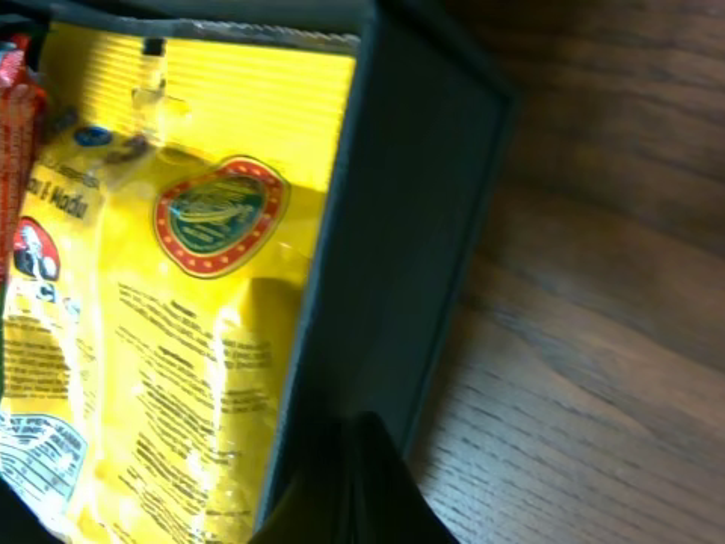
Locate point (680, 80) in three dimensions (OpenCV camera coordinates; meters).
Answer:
(0.074, -0.044, 0.115)

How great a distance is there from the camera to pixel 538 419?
0.142 metres

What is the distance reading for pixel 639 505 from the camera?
0.133 metres

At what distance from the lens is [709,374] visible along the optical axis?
12.1cm

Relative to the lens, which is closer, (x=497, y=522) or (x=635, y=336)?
(x=635, y=336)

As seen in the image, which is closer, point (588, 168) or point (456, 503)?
point (588, 168)

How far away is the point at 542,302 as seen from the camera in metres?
0.137

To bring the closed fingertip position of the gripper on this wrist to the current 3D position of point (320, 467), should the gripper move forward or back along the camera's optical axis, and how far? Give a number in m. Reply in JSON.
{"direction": "back", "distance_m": 0.022}

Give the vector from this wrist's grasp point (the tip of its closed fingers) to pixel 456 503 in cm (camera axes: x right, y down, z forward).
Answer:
(3.4, 4.0, 6.3)

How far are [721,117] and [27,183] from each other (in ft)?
0.617

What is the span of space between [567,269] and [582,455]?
0.052 metres

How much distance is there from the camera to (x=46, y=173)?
143 mm

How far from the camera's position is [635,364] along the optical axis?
12.8cm

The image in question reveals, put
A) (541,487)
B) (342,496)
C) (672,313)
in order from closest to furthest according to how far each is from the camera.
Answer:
1. (342,496)
2. (672,313)
3. (541,487)

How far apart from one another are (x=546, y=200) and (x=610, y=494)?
8.2 cm

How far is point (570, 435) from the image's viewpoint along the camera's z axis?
0.454 feet

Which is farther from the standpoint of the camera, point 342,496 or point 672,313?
point 672,313

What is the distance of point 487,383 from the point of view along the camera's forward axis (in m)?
0.147

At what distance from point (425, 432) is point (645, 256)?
0.083 metres

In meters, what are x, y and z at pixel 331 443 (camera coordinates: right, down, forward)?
(-0.005, 0.028, 0.081)

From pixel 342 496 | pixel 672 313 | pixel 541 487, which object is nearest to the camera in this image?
pixel 342 496

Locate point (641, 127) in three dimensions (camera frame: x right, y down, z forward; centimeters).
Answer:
(6.7, -3.5, 12.0)

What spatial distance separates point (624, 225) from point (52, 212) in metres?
0.155

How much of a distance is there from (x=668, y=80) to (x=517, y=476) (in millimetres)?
113

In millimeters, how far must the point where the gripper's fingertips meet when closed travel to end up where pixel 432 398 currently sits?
66

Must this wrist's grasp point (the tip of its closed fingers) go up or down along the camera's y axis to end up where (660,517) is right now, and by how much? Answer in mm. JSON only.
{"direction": "down", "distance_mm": 30}

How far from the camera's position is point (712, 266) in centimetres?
11.8
